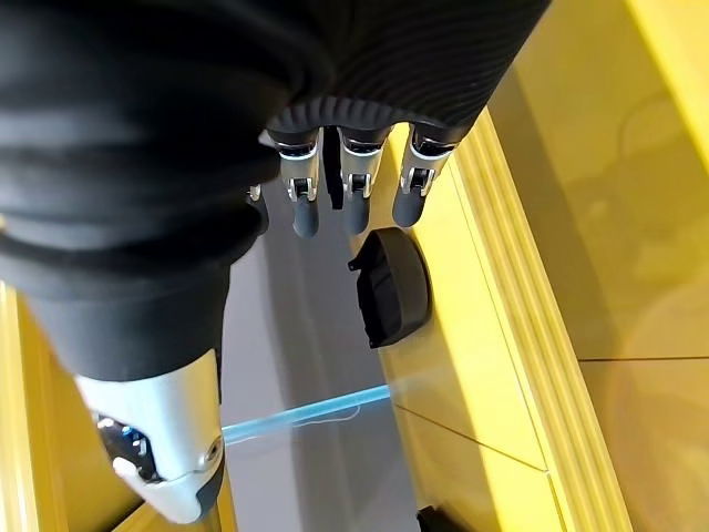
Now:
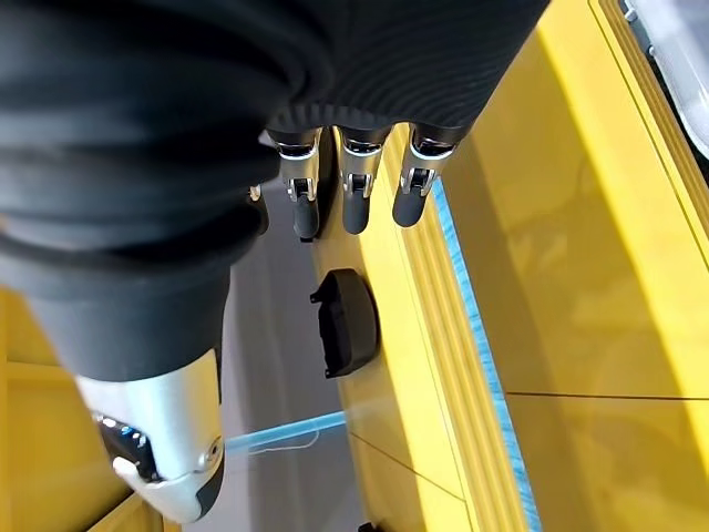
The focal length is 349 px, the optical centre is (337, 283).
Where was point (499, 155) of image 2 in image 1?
[553, 96]
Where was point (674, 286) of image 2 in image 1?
out of view
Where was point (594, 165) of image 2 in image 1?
[673, 94]
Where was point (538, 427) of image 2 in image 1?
[602, 396]
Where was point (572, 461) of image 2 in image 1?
[642, 432]
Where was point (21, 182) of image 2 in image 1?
on the gripper
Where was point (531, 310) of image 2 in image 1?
[594, 270]
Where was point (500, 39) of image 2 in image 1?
on the gripper
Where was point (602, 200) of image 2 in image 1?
[683, 134]
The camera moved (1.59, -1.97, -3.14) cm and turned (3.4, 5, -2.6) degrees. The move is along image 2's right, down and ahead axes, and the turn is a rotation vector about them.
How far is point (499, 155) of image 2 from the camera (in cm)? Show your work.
In image 1: (553, 96)
Lens distortion: small
With the camera's turn undone = (553, 96) rotated by (-3.4, -5, 2.6) degrees = (515, 138)
Disparity in y = 138 - 155 = -17 px
Pixels from centre = 138 - 283 = -145 px
Depth = (focal length * move down - pixels from centre * move ahead) / disparity = (349 * (-1.97) - (-145) * (-3.14)) / (-17) = (-687.53 - 455.3) / (-17) = -1142.83 / (-17) = 67.2 cm
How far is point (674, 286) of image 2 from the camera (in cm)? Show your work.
In image 1: out of view, so can't triangulate
Estimated depth: about 43.4 cm
